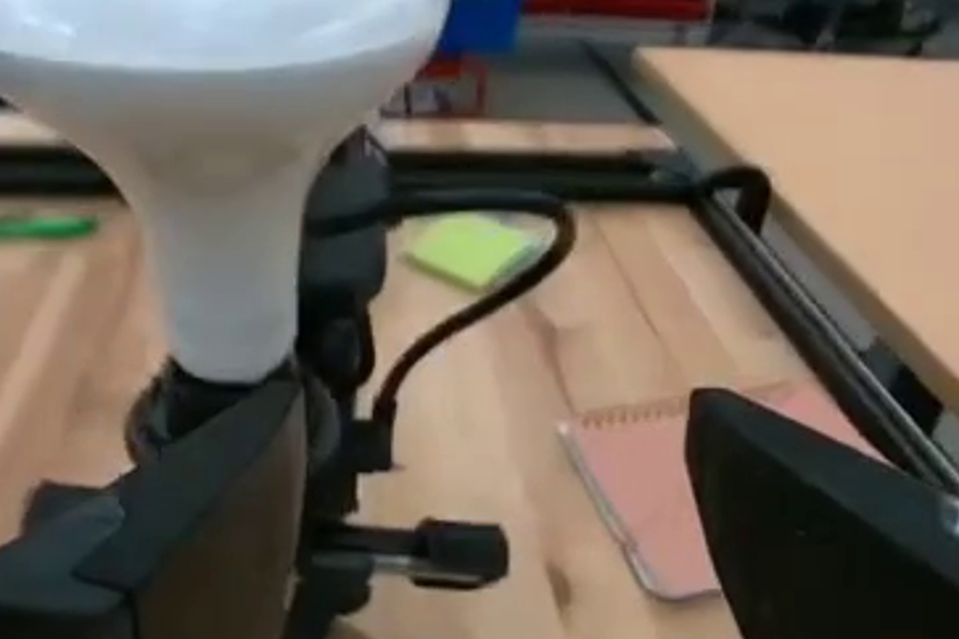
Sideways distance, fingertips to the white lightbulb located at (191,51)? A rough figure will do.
left: 0.05 meters
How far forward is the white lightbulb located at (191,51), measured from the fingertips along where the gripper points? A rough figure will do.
0.05 meters
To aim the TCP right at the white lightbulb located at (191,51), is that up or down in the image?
up
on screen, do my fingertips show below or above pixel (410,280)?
below
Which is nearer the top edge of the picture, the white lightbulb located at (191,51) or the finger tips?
the white lightbulb located at (191,51)
